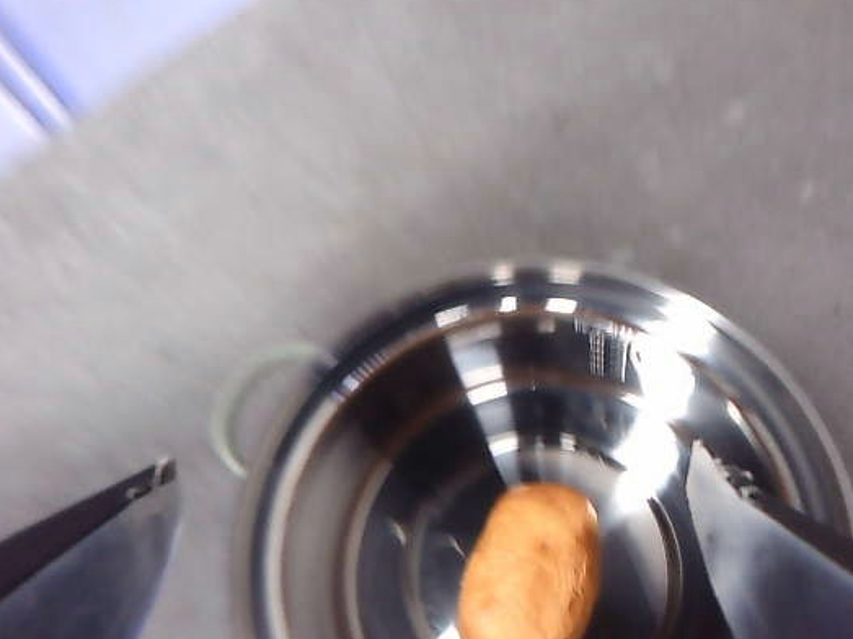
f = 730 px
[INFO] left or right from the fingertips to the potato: Right
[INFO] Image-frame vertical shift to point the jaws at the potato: Down
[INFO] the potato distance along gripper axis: 5 inches
